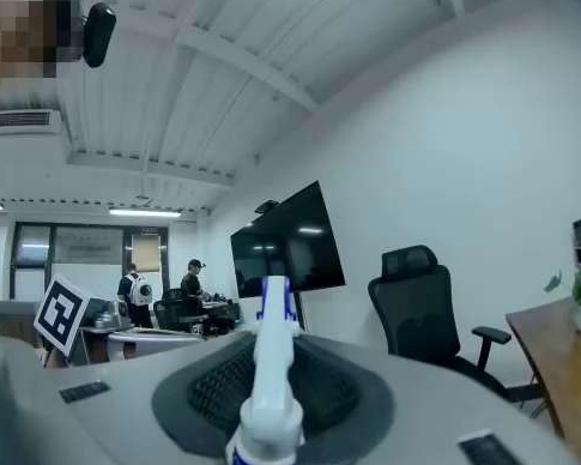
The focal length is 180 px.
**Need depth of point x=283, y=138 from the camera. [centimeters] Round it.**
210 centimeters.

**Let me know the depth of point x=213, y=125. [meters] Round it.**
1.85 meters.

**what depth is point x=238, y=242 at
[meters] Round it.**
1.86 meters.

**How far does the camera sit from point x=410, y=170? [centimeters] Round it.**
111 centimeters.

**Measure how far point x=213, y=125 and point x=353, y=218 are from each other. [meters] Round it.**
1.86 meters.

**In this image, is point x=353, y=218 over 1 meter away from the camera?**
Yes.

